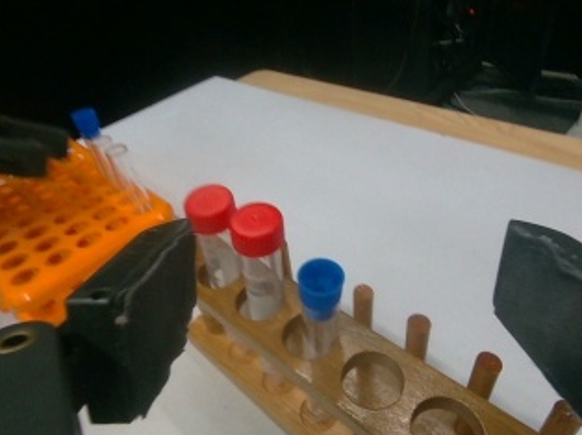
Does the red cap at <258, 221> fit in 30 millimetres of space side to side? Write 1 for yes and 0 for no. Answer: 1
Grasp planning: width of the blue cap at <321, 273>, in mm? Answer: 14 millimetres
What's the real length of the blue cap at <321, 273>, longest dimension, in mm? Answer: 21 millimetres
What distance separates the blue cap at <321, 273> from the camera, in mm? Answer: 141 millimetres
What is the distance between the red cap at <258, 221> and the orange rack at <45, 226>, measured point to point, in mm? Answer: 240 millimetres
